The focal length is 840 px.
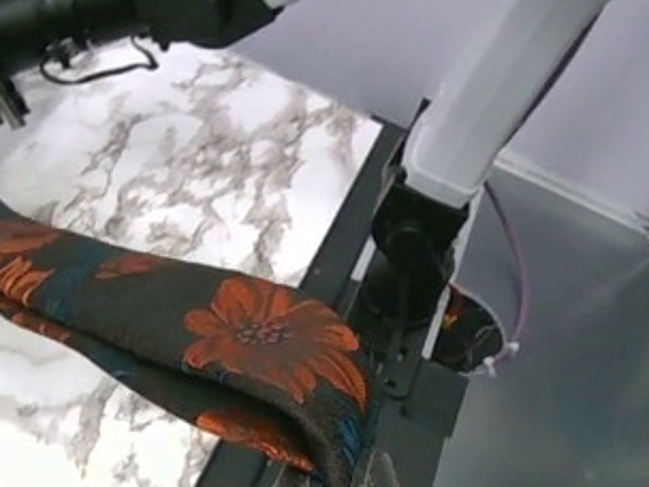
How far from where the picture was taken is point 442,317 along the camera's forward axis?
740 millimetres

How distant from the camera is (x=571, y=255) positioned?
33.48 inches

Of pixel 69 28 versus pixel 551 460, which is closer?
pixel 69 28

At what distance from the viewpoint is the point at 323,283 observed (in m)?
0.731

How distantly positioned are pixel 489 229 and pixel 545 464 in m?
0.271

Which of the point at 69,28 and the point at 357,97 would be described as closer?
the point at 69,28

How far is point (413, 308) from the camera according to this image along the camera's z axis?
683 millimetres

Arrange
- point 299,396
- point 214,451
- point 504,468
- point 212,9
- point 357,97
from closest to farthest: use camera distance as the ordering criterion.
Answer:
1. point 299,396
2. point 212,9
3. point 214,451
4. point 504,468
5. point 357,97

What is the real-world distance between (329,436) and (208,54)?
0.827 meters

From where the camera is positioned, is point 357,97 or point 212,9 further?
point 357,97

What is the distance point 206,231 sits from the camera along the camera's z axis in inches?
28.85

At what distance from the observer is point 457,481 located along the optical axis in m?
0.618

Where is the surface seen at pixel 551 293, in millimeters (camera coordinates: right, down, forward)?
(220, 49, 799)

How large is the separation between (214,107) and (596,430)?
47.6 cm

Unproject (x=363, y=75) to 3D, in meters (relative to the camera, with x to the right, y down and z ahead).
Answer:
(0.045, -0.182, 0.958)

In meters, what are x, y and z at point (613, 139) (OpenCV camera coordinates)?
(0.314, -0.111, 0.910)

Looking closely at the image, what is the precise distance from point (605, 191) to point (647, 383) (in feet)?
0.883

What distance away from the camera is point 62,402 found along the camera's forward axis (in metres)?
0.580

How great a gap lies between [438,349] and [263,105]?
324 millimetres

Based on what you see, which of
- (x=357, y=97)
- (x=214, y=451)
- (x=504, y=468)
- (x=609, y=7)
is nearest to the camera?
(x=214, y=451)

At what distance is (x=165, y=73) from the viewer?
2.852ft

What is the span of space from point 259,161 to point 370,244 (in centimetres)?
13.5

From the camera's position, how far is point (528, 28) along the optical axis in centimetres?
51.1
